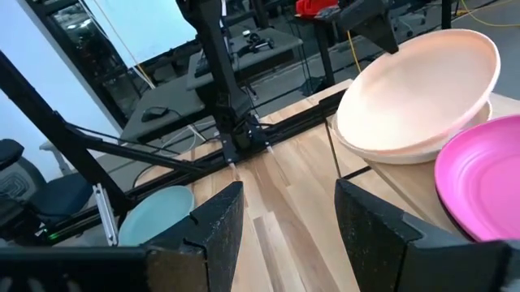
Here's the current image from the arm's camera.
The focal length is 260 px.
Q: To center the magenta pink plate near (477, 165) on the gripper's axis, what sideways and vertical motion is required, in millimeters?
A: right: 192, down: 49
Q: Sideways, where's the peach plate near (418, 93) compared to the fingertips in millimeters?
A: right: 198
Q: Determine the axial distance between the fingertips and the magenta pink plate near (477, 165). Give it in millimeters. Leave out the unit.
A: 133
